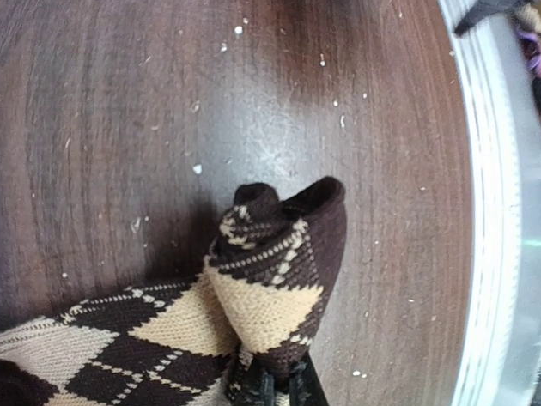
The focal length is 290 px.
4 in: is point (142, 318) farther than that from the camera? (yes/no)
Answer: No
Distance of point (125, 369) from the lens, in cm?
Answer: Approx. 6.6 cm
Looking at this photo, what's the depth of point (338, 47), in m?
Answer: Approx. 0.127 m
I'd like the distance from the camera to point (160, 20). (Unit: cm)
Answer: Approx. 9.0 cm
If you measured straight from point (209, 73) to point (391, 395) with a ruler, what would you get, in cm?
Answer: Approx. 19.6 cm
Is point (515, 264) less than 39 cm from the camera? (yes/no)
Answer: Yes
